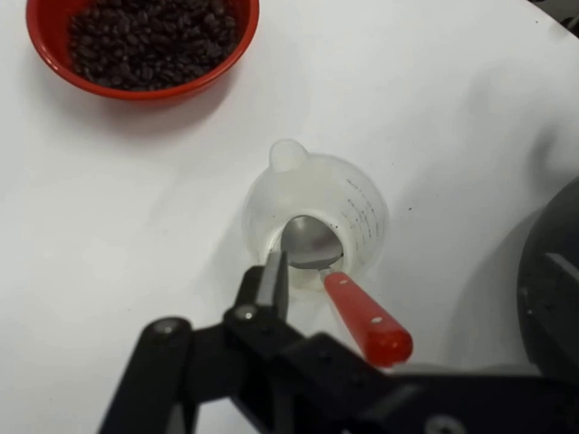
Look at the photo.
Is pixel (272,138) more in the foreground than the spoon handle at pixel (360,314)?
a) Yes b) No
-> b)
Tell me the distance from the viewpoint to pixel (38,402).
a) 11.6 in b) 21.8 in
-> a)
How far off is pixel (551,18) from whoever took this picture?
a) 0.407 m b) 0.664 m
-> a)
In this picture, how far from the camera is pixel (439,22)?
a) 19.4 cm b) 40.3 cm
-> b)
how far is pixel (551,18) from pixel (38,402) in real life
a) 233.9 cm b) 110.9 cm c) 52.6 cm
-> c)
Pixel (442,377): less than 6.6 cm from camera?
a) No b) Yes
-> a)
